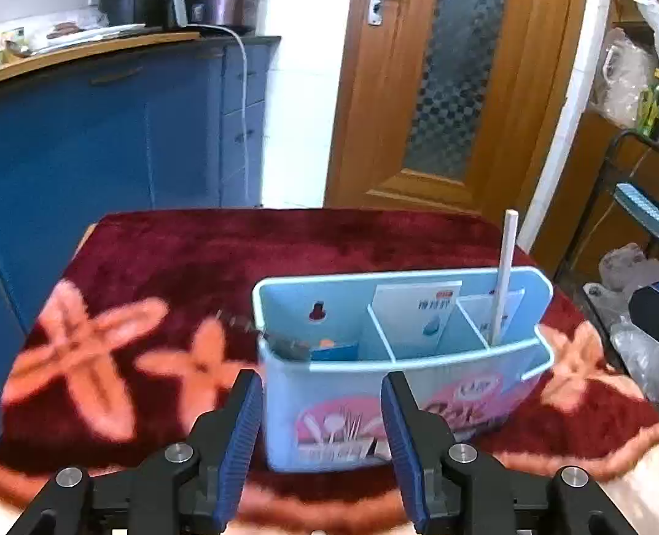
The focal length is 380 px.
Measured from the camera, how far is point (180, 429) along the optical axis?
0.722ft

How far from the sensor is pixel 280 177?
1.629m

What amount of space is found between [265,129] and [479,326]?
4.788 ft

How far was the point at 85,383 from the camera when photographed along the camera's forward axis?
0.228 meters

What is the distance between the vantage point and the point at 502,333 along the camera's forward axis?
0.872 ft

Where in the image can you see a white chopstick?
(504,273)

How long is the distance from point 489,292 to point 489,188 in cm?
133.0

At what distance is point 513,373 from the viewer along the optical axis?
0.632 feet

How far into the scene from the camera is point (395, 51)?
3.835ft

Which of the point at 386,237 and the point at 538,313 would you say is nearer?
the point at 538,313

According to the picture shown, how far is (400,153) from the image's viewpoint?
139.4 cm

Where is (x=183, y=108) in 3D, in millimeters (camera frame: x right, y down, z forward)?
(-384, -425, 891)

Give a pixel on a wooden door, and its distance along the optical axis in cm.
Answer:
(456, 46), 113.2 cm

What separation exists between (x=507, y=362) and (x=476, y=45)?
133.4 centimetres

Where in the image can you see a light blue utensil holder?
(395, 353)

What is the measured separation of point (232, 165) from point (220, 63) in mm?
404

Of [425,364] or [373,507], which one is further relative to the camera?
[373,507]

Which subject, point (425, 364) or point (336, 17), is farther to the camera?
point (336, 17)

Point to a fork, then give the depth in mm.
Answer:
(266, 338), 161 mm

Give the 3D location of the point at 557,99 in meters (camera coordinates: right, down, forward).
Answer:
(0.867, -0.647, 1.152)

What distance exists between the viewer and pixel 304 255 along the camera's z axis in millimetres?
396
